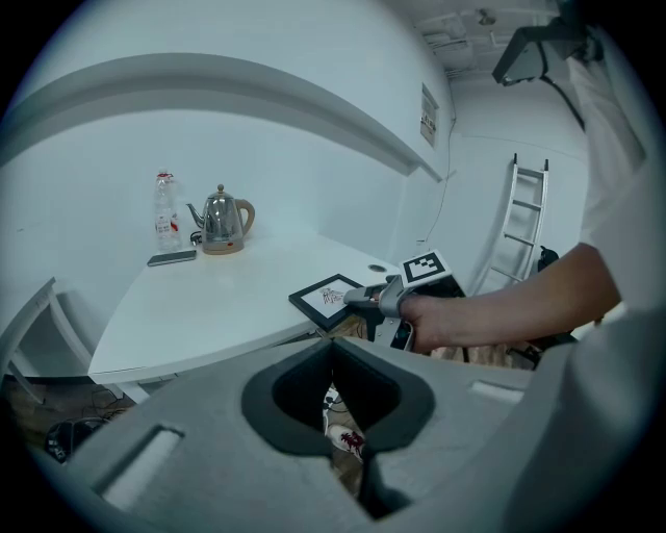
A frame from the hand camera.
What's the camera's distance to the kettle? Report lengths in inches.
=> around 18.2 in
